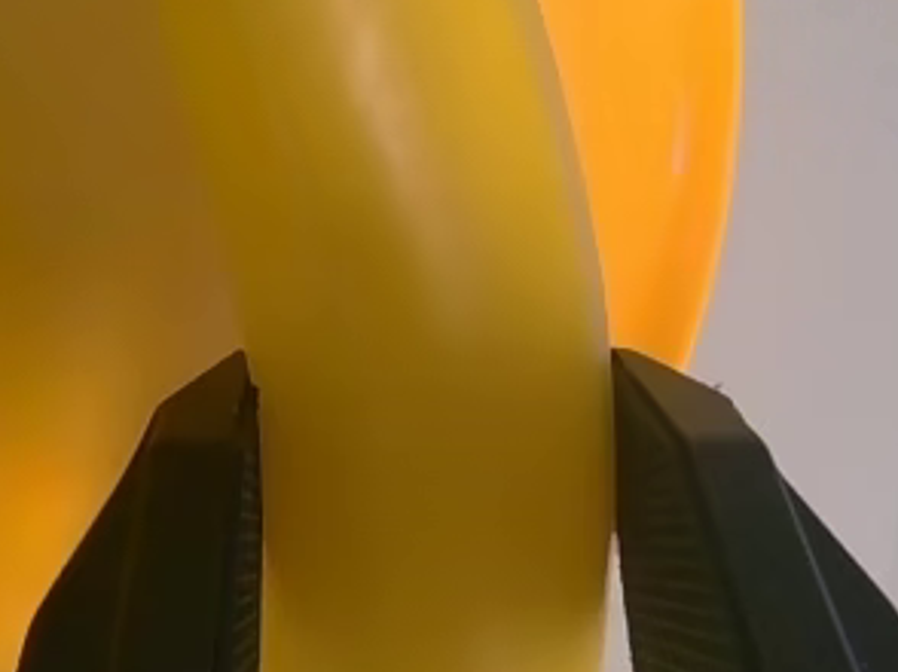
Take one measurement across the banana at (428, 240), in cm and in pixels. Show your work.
Physical size ≈ 3.3 cm
Opposite edges: (234, 259), (589, 225)
Size in the image = √((589 - 234)² + (259 - 225)²) = 357 px
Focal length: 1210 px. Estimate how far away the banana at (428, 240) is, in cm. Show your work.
Depth = focal length × physical size / size in the image = 1210 × 3.3 / 357 = 11.2 cm
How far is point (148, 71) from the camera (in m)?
0.152
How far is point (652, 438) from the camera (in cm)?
10.9
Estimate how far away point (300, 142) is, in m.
0.103
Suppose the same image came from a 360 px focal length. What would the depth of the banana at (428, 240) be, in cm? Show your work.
Depth = focal length × physical size / size in the image = 360 × 3.3 / 357 = 3.3 cm
